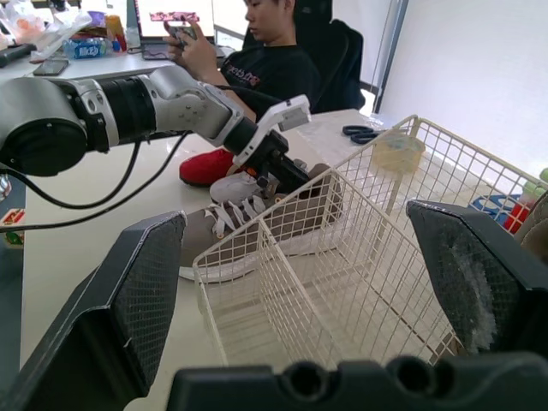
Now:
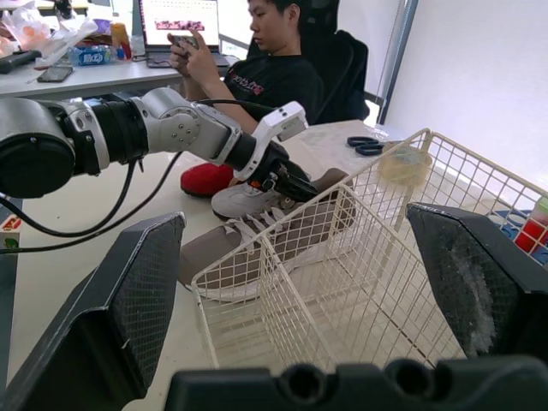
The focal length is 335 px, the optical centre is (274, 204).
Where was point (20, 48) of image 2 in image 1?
[14, 41]
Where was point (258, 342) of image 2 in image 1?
[257, 321]
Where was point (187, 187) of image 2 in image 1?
[185, 177]
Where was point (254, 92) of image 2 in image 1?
[250, 83]
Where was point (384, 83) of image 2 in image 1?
[379, 72]
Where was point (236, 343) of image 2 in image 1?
[237, 323]
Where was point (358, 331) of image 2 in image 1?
[352, 310]
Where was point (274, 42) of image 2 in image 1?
[269, 32]
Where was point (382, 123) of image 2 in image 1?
[377, 112]
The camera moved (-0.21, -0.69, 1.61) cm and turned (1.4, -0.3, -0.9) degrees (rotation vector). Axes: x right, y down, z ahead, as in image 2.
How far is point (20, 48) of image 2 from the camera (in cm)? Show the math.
Match in image 1: (14, 41)
Lens distortion: small
Corrected for the turn = (14, 41) rotated by (-1.4, 0.3, 0.9) degrees = (22, 48)
Disparity in x = 22 - 20 = 2 px, too small to triangulate
Estimated depth ≈ 131.8 cm
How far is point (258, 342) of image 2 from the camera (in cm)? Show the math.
Match in image 1: (257, 321)
Lens distortion: small
Corrected for the turn = (257, 321) rotated by (-1.4, 0.3, 0.9) degrees = (257, 330)
Disparity in y = 330 - 342 = -12 px
Pixels from centre = 330 - 204 = 126 px
Depth = (focal length × move down - pixels from centre × move ahead) / disparity = (335 × (-0.69) - 126 × 1.61) / (-12) = (-231.15 - 202.86) / (-12) = -434.01 / (-12) = 36.2 cm
